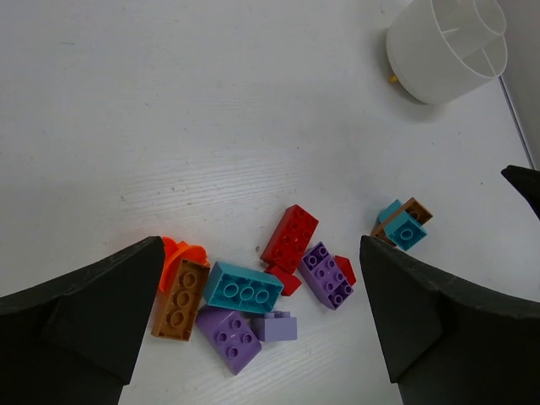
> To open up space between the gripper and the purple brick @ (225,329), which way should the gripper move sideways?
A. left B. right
B.
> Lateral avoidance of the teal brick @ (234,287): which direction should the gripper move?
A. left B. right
B.
